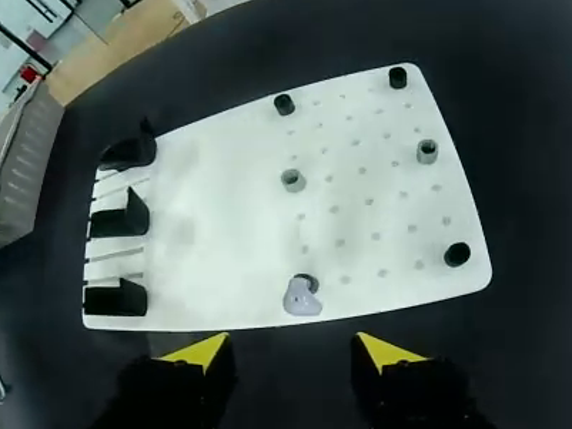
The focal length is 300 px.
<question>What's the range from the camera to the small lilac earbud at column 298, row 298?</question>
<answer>0.127 metres</answer>
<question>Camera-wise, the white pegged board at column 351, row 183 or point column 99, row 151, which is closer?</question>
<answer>the white pegged board at column 351, row 183</answer>
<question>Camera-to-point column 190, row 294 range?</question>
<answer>0.181 metres</answer>
